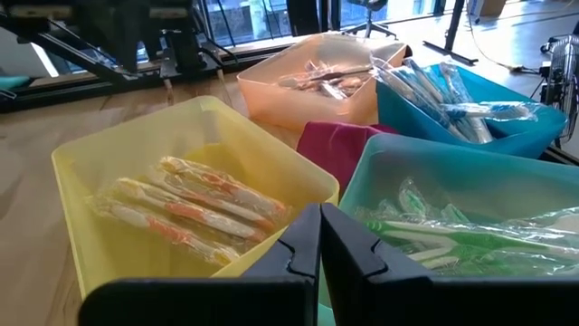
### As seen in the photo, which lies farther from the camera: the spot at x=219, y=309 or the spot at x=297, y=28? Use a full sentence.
Of the two, the spot at x=219, y=309 and the spot at x=297, y=28, the farther is the spot at x=297, y=28.

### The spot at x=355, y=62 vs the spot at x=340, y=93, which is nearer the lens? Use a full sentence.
For the spot at x=355, y=62 versus the spot at x=340, y=93, closer to the camera is the spot at x=340, y=93.

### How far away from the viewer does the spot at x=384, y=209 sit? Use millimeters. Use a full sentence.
Seen from the camera, the spot at x=384, y=209 lies at a depth of 278 mm.

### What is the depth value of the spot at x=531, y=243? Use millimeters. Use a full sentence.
The depth of the spot at x=531, y=243 is 195 mm.

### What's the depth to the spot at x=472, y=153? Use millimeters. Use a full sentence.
The spot at x=472, y=153 is at a depth of 262 mm.

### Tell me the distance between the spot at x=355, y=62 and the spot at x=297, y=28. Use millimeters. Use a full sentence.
Between the spot at x=355, y=62 and the spot at x=297, y=28, the distance is 2896 mm.

